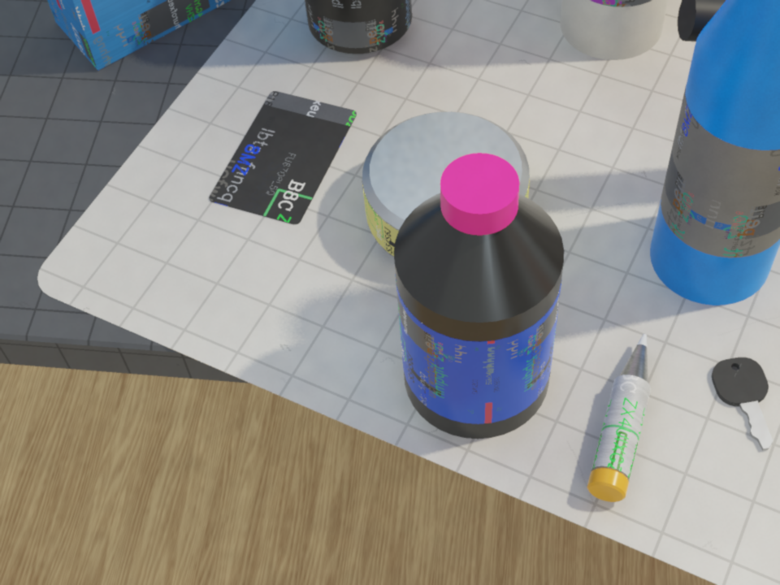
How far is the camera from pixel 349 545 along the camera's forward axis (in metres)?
1.171

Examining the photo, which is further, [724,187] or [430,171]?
[430,171]

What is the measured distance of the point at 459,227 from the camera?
44.1 centimetres

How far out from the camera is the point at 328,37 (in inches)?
26.42

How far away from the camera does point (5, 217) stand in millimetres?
627

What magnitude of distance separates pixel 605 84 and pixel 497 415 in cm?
23.4

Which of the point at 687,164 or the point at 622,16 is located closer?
the point at 687,164

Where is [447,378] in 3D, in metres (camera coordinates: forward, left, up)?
(0.496, -0.025, -0.037)

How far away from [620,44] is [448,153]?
14.2cm

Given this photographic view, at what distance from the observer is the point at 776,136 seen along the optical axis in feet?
1.540

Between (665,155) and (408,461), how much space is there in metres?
0.658

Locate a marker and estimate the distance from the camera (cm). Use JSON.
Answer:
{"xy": [621, 429], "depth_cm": 51.6}

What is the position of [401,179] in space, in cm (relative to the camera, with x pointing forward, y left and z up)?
(58.1, -0.6, 5.7)

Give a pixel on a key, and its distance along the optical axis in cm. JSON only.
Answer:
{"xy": [744, 392], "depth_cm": 53.9}

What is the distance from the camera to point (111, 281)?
59.9 centimetres

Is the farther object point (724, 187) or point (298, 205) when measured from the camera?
point (298, 205)

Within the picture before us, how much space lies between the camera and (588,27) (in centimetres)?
65.6

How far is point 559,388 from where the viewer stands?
1.802 ft

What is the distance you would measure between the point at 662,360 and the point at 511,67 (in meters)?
0.209
